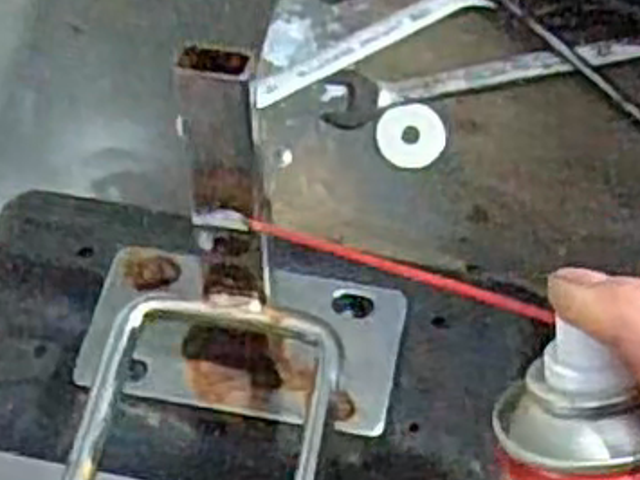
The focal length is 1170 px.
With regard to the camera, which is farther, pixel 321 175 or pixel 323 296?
pixel 321 175

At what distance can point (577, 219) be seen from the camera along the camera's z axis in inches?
20.39

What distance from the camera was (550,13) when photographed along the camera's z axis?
0.524 m

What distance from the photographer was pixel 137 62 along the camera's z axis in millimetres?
1178

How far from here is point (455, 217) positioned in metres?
0.521

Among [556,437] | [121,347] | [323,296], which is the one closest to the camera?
[556,437]

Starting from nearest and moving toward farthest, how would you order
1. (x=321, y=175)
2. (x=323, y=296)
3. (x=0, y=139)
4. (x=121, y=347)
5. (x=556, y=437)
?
(x=556, y=437) → (x=121, y=347) → (x=323, y=296) → (x=321, y=175) → (x=0, y=139)

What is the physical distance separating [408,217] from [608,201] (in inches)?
3.54

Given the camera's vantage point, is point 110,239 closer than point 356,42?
Yes

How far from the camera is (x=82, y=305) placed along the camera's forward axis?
17.55 inches

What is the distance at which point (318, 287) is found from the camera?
0.447 m

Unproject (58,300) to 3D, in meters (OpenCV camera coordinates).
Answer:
(-0.099, 0.023, 0.448)

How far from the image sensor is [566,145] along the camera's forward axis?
520 millimetres

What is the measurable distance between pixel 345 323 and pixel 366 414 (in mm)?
38

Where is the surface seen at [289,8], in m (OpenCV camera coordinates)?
(-0.014, -0.105, 0.534)

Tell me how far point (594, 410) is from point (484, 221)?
26.7cm

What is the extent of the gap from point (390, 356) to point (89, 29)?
2.710 ft

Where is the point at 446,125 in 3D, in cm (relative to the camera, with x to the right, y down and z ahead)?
(5.6, -5.1, 52.2)

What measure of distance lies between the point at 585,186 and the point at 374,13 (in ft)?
0.404

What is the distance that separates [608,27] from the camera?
1.710 feet

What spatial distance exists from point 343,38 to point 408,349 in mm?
164

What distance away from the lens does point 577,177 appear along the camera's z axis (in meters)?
0.519

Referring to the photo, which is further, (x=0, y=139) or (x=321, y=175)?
(x=0, y=139)
